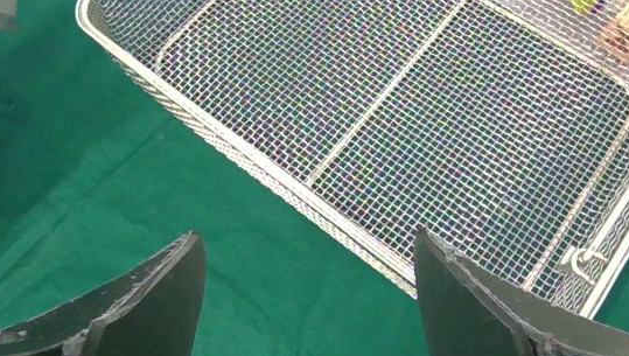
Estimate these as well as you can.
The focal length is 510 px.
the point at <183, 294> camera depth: 12 cm
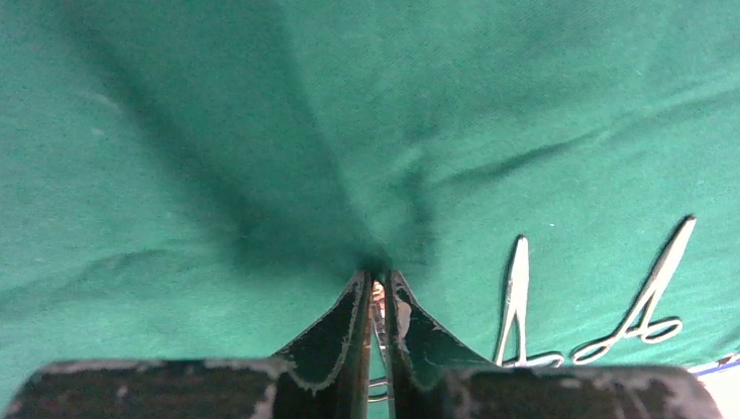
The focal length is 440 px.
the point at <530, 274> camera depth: 17 cm
